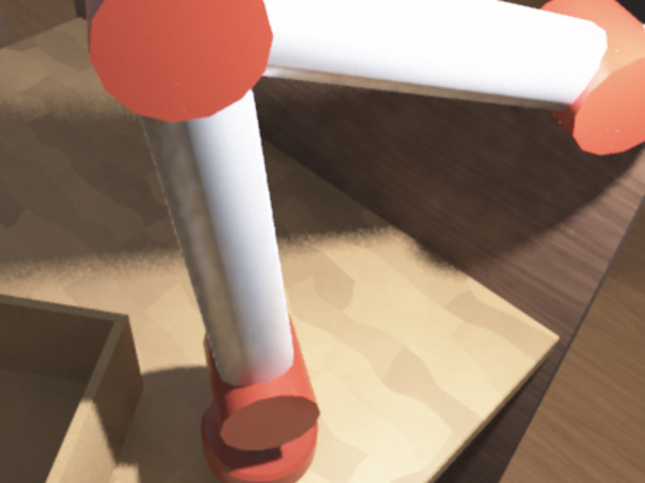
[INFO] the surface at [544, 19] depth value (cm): 45.9
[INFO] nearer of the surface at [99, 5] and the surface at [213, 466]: surface at [99, 5]
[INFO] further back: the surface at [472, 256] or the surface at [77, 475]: surface at [472, 256]
